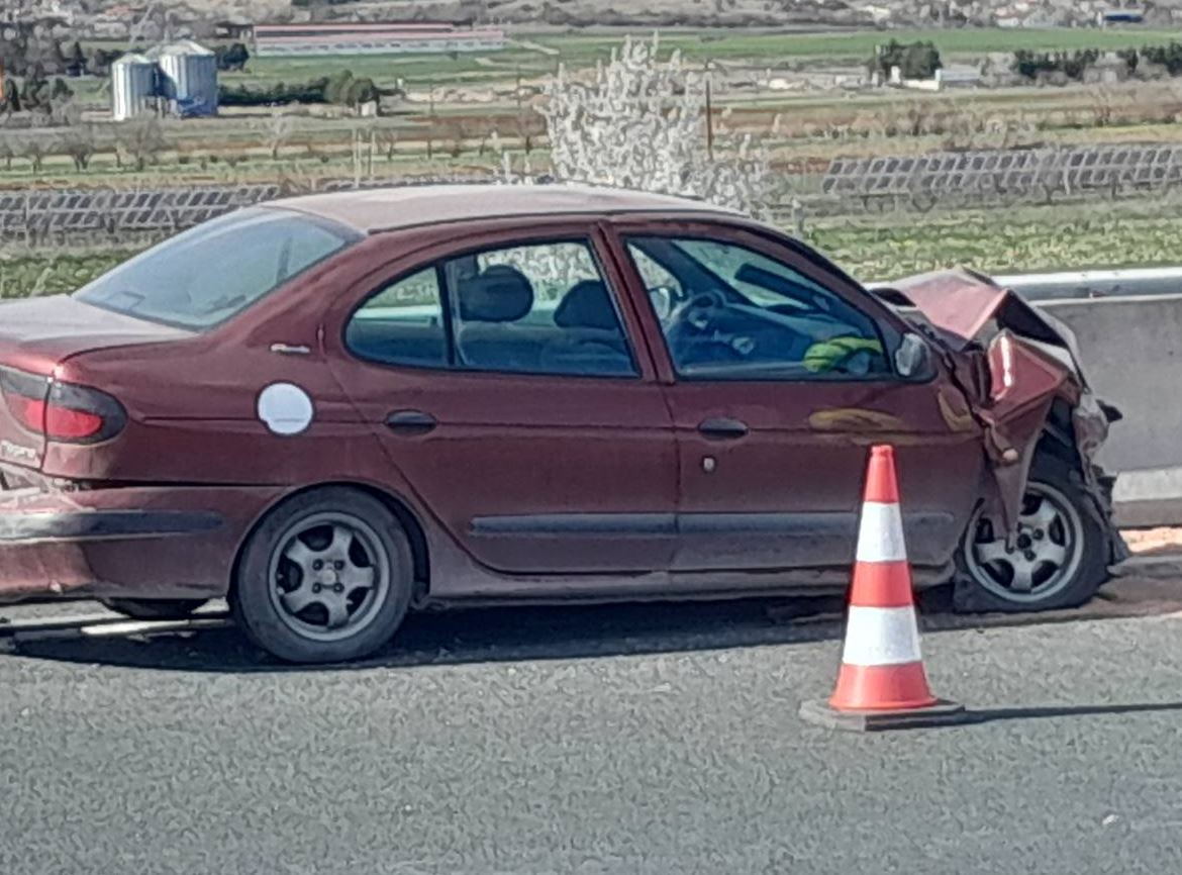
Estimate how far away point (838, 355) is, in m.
8.68
